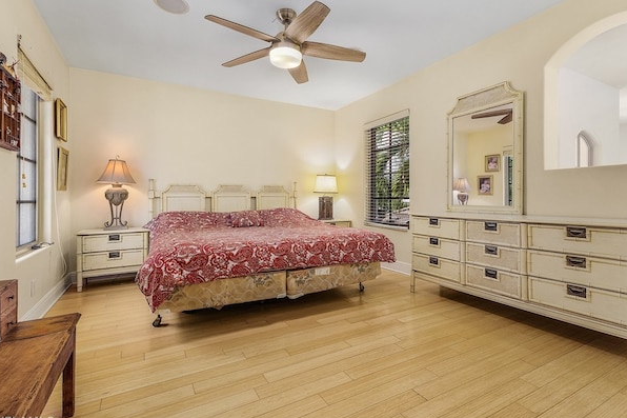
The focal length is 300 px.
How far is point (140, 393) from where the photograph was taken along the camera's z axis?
5.38ft

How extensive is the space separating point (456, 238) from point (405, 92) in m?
2.27

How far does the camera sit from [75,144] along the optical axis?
3.90 meters

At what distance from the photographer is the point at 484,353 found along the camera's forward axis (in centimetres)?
203

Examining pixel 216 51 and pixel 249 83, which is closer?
pixel 216 51

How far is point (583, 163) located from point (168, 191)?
15.5 feet

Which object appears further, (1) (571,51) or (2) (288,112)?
(2) (288,112)

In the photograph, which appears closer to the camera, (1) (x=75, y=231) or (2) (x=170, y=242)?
(2) (x=170, y=242)

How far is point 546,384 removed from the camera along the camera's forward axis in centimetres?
168

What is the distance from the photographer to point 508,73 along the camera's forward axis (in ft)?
9.68

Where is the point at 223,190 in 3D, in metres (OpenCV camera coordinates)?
(-1.39, -0.29, 4.70)

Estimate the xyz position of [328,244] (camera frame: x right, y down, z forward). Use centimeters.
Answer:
(15, 35, 294)

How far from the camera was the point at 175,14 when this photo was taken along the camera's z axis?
2.75m

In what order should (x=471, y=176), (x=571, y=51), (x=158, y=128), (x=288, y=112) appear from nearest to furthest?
(x=571, y=51) → (x=471, y=176) → (x=158, y=128) → (x=288, y=112)

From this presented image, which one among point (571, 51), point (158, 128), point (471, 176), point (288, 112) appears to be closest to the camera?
point (571, 51)

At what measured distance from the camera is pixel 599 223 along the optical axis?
6.51 ft

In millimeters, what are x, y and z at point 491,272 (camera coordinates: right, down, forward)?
(1551, 548, 2624)

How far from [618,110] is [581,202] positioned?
115 cm

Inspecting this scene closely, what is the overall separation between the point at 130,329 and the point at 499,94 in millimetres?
3996

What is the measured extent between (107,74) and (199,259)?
3.26 meters

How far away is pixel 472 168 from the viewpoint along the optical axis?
332 cm

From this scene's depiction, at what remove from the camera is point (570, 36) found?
2480 millimetres

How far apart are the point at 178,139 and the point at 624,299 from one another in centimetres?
494
